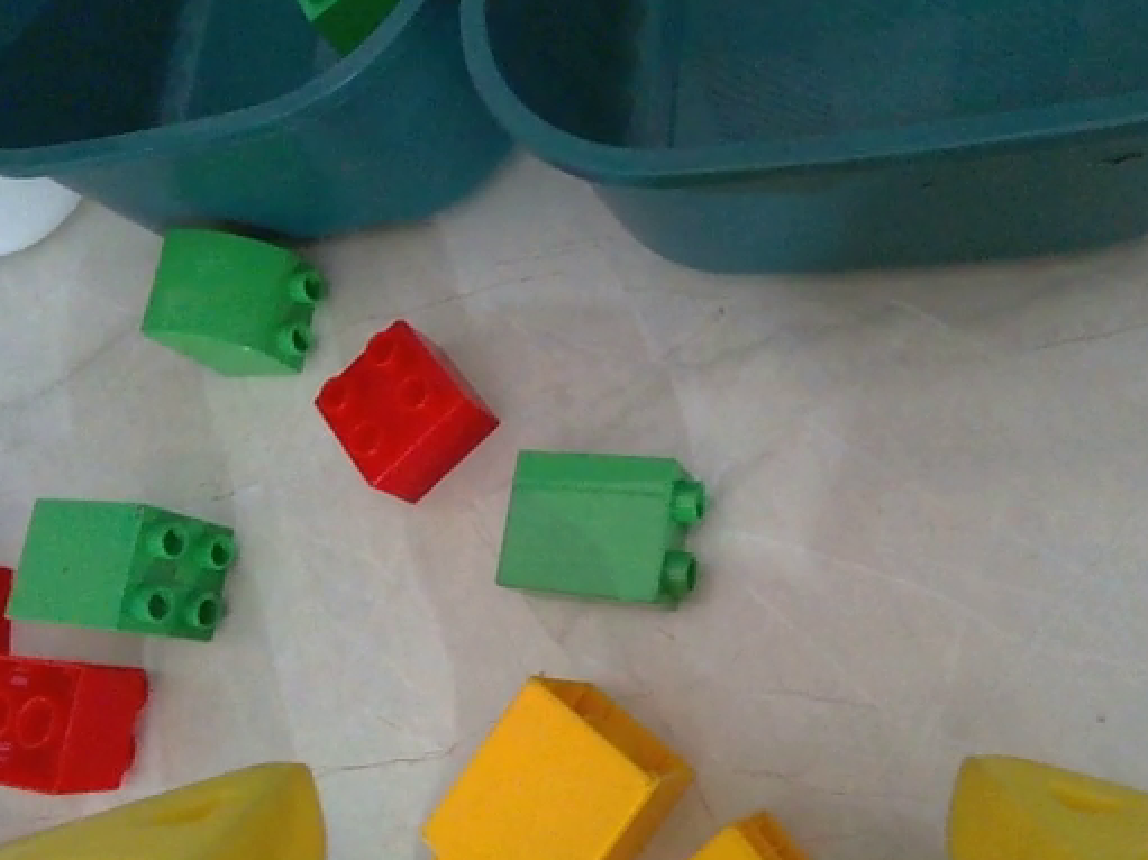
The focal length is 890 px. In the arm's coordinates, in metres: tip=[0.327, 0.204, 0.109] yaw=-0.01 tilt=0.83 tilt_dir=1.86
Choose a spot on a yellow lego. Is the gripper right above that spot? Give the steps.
Yellow lego: at (567, 787)
Going straight down, the gripper lands at: (780, 788)
Error right in the picture ≈ -0.034 m
Error up in the picture ≈ 0.001 m
Picture right, in the arm's axes = (cos(yaw), sin(yaw)) = (cos(-0.01), sin(-0.01)) = (1.000, -0.010)
Picture up, in the arm's axes = (-sin(yaw), cos(yaw)) = (0.010, 1.000)
Move = error right * picture right + error up * picture up = -0.034 * (1.000, -0.010) + 0.001 * (0.010, 1.000) = (-0.034, 0.001) m
Goal = tip + move = (0.327, 0.204) + (-0.034, 0.001) = (0.293, 0.205) m
Length of the move = sqrt((-0.034)^2 + 0.001^2) = 0.034 m
Lined up (within 0.02 m)? 0.034 >= 0.02, so no
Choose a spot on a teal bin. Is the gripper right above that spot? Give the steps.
Teal bin: at (776, 99)
Going straight down, the gripper lands at: (780, 788)
Error right in the picture ≈ 0.012 m
Error up in the picture ≈ 0.162 m
Picture right, in the arm's axes = (cos(yaw), sin(yaw)) = (cos(-0.01), sin(-0.01)) = (1.000, -0.010)
Picture up, in the arm's axes = (-sin(yaw), cos(yaw)) = (0.010, 1.000)
Move = error right * picture right + error up * picture up = 0.012 * (1.000, -0.010) + 0.162 * (0.010, 1.000) = (0.014, 0.162) m
Goal = tip + move = (0.327, 0.204) + (0.014, 0.162) = (0.341, 0.366) m
Length of the move = sqrt(0.014^2 + 0.162^2) = 0.163 m
Lined up (within 0.02 m)? 0.163 >= 0.02, so no
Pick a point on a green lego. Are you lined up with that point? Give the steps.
Green lego: at (596, 526)
Going straight down, the gripper lands at: (780, 788)
Error right in the picture ≈ -0.033 m
Error up in the picture ≈ 0.054 m
Picture right, in the arm's axes = (cos(yaw), sin(yaw)) = (cos(-0.01), sin(-0.01)) = (1.000, -0.010)
Picture up, in the arm's axes = (-sin(yaw), cos(yaw)) = (0.010, 1.000)
Move = error right * picture right + error up * picture up = -0.033 * (1.000, -0.010) + 0.054 * (0.010, 1.000) = (-0.032, 0.054) m
Goal = tip + move = (0.327, 0.204) + (-0.032, 0.054) = (0.295, 0.258) m
Length of the move = sqrt((-0.032)^2 + 0.054^2) = 0.063 m
Lined up (within 0.02 m)? 0.063 >= 0.02, so no
